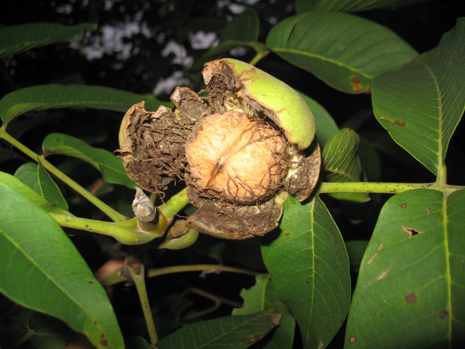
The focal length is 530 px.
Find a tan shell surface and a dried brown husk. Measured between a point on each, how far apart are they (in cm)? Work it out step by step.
Tan shell surface: pixel (235, 158), depth ≈ 17.4 cm
Dried brown husk: pixel (160, 139), depth ≈ 18.7 cm
Gap in the image plane ≈ 2.7 cm
Depth gap = 18.7 − 17.4 = 1.3 cm
Total distance = √(gap in the image plane² + depth gap²) = √(2.7² + 1.3²) = 3.0 cm
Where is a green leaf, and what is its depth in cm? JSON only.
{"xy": [339, 47], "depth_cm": 23.9}
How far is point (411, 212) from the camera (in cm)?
16.5
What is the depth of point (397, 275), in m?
0.158
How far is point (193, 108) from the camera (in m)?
0.186
